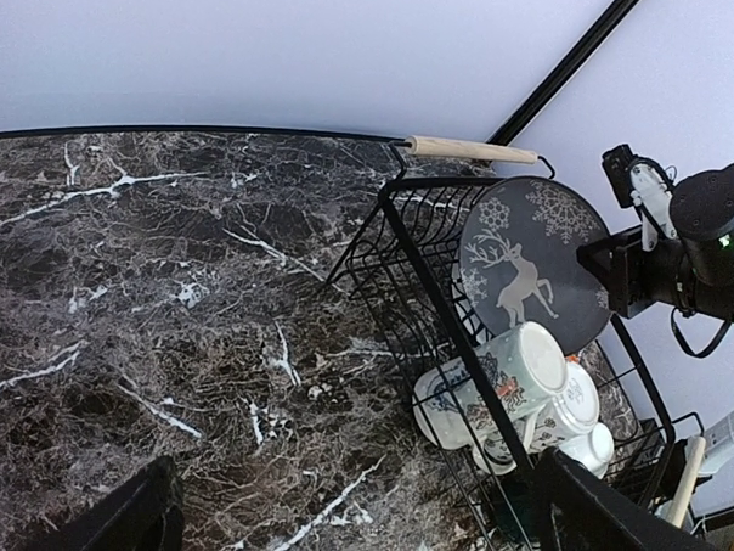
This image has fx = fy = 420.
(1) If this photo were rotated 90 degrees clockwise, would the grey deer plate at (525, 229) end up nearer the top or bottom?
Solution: bottom
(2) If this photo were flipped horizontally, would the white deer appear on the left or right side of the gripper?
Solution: left
